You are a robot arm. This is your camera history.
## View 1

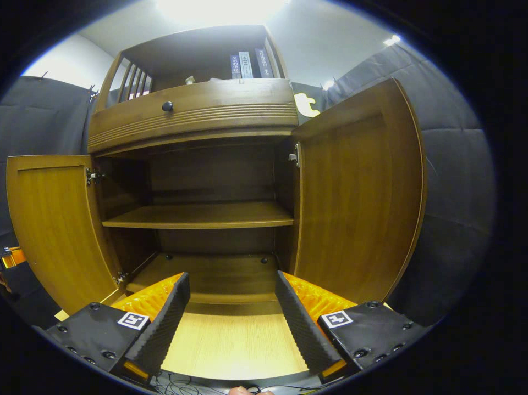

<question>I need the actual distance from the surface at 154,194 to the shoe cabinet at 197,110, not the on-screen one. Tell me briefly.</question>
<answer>Roughly 9.0 inches in a straight line.</answer>
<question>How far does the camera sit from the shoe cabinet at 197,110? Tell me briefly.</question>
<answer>Maybe 5.4 inches.</answer>
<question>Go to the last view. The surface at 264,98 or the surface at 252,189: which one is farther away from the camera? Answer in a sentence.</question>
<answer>The more distant is the surface at 252,189.</answer>
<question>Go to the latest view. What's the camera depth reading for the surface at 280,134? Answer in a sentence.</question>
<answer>It's roughly 6.1 inches from the lens.</answer>
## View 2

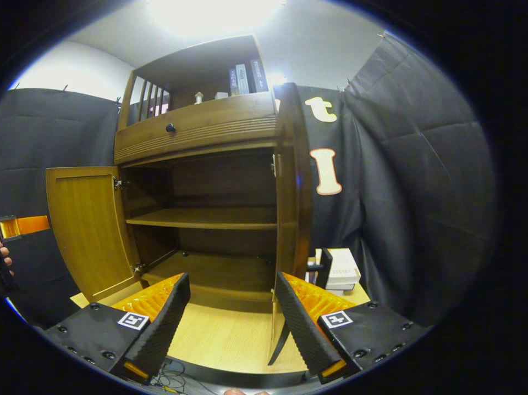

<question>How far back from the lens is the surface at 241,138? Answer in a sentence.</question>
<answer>The camera is 15.1 inches from the surface at 241,138.</answer>
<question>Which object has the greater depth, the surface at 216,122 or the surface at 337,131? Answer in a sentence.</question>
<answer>I think the surface at 337,131.</answer>
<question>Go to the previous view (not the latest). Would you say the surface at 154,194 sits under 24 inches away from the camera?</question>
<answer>yes</answer>
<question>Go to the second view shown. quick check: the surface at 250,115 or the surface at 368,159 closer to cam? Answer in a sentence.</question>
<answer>The surface at 250,115 is closest.</answer>
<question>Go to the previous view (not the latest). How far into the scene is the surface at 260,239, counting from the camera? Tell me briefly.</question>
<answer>Maybe 12.6 inches.</answer>
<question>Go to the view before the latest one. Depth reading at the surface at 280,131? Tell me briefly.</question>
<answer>Estimated at 6.1 inches.</answer>
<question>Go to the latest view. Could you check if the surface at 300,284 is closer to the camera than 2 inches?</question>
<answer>no</answer>
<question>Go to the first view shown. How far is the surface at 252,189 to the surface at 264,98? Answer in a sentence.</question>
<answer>My estimate is 7.6 inches.</answer>
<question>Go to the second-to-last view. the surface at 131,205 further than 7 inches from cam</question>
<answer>yes</answer>
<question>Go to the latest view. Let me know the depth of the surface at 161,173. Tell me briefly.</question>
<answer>Depth: 26.0 inches.</answer>
